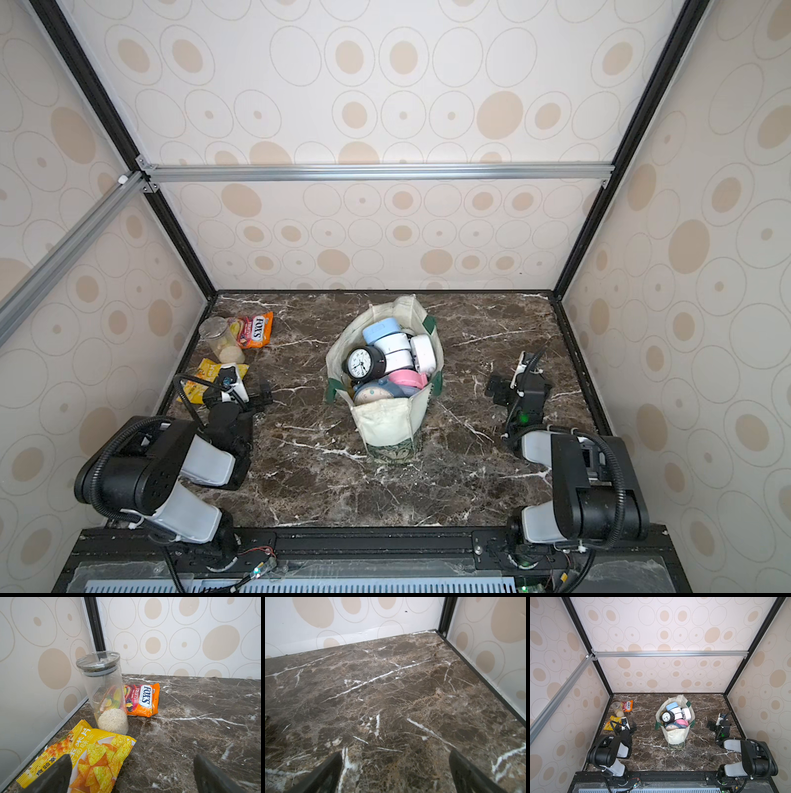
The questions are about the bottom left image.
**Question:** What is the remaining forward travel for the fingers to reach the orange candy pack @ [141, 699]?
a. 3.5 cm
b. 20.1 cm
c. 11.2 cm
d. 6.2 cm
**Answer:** b

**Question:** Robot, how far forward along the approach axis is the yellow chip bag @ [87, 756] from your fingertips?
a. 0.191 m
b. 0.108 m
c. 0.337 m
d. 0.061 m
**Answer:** d

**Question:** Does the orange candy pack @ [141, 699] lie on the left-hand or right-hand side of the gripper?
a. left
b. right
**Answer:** b

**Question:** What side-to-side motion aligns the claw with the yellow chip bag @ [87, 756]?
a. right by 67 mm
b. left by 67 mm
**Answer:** b

